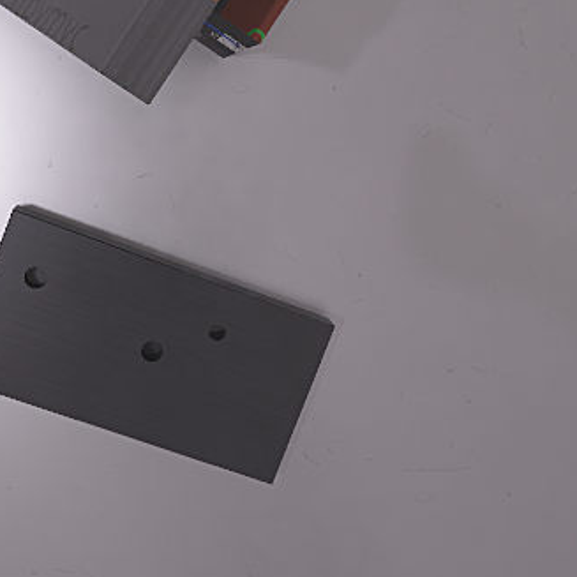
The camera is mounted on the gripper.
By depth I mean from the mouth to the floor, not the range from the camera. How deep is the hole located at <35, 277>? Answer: 0.9 cm
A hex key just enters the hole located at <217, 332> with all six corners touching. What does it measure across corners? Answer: 0.7 cm
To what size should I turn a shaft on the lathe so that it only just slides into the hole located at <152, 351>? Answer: 0.9 cm
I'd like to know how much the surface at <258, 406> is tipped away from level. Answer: 0 deg
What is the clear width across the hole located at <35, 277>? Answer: 0.9 cm
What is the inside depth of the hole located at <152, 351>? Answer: 1.1 cm
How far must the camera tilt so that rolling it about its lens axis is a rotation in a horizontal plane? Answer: 14 deg
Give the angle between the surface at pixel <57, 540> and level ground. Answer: 0 deg
